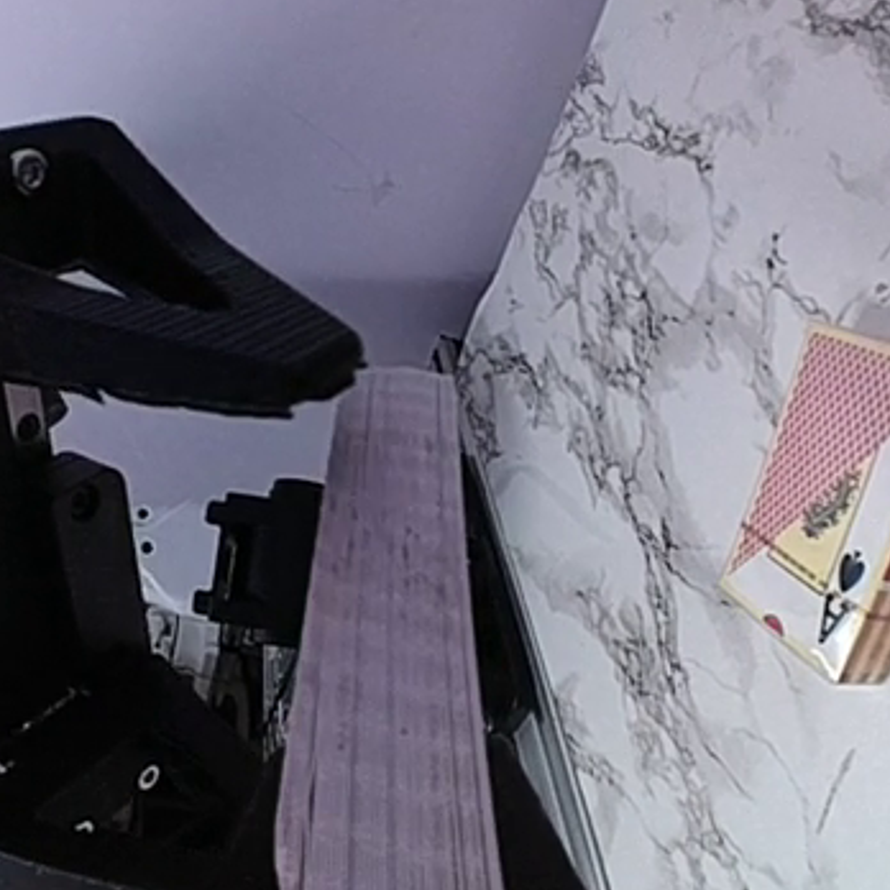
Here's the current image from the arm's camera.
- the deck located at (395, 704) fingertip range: 3.5 cm
